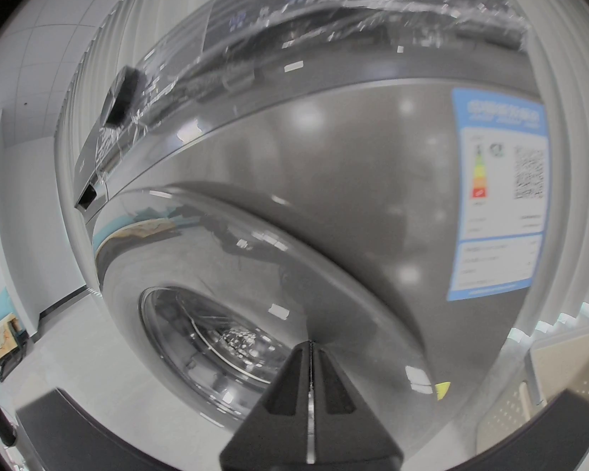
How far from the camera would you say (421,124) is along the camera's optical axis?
6.3 centimetres

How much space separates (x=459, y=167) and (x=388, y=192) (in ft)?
0.120

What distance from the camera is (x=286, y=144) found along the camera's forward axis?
0.275ft

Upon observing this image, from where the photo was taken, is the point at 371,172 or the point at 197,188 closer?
the point at 371,172

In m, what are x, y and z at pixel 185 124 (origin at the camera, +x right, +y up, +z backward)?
(-0.066, 0.067, -0.094)

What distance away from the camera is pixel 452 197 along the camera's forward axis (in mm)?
68

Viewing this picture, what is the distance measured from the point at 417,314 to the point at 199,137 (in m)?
0.164

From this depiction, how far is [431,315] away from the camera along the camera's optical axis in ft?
0.285

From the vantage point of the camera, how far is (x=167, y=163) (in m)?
0.107

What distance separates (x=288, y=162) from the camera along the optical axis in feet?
0.283

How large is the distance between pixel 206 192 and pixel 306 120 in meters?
0.070

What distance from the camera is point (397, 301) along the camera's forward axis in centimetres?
9.1

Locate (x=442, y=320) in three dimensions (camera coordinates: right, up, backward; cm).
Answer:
(9.0, -5.1, -8.5)

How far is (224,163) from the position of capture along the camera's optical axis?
0.315 feet

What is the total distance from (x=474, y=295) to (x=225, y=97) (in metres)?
0.177

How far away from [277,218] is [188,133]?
0.249ft

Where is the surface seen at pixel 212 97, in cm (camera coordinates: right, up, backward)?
(-4.6, 7.6, -8.4)

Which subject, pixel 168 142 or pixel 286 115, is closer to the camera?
pixel 286 115

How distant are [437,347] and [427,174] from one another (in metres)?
0.113

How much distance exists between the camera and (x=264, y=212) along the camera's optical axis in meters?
0.099
